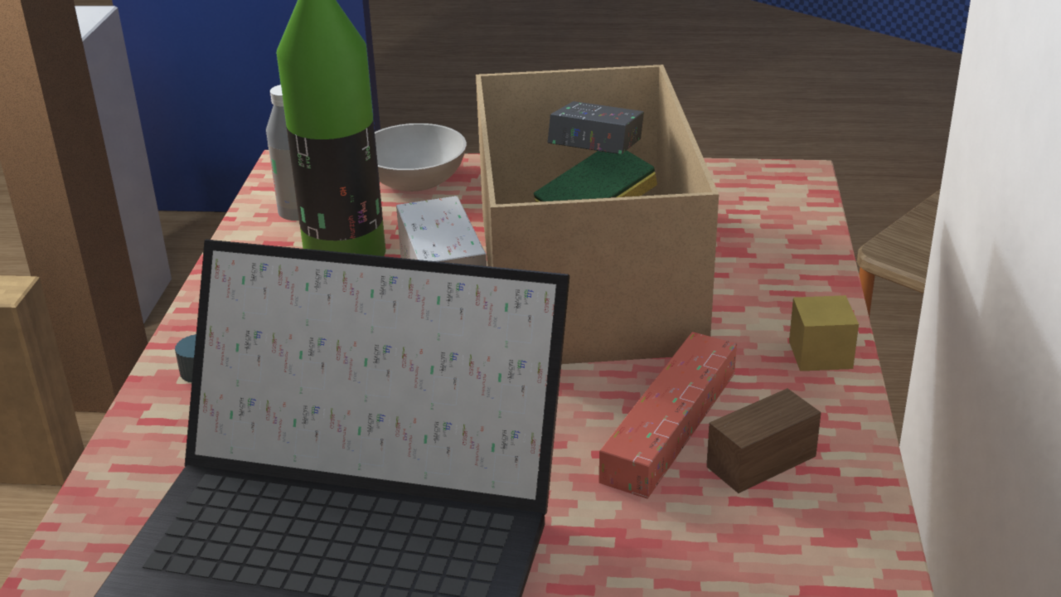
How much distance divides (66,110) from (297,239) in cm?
123.5

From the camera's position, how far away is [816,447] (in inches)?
43.14

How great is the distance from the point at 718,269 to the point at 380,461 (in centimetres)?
47.0

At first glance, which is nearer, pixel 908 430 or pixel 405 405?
pixel 405 405

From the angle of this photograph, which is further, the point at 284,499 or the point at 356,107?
the point at 356,107

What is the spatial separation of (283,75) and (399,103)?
2853 mm

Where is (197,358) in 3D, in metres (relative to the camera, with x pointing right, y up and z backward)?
(-0.278, -0.050, -1.091)

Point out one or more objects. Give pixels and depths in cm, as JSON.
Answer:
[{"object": "box", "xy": [666, 415], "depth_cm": 109.7}, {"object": "cube", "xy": [823, 332], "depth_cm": 118.5}]

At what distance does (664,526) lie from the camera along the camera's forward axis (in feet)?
3.389

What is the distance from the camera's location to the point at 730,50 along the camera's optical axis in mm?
4402

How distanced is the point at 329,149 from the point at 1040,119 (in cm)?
67.3

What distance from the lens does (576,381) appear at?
47.30 inches

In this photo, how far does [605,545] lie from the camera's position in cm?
101.7

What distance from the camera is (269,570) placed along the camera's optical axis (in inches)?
38.80

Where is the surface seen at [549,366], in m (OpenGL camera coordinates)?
(0.015, -0.053, -1.030)

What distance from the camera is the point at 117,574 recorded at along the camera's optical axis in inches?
38.81

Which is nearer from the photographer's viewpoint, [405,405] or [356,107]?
[405,405]

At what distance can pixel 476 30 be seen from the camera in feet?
15.176
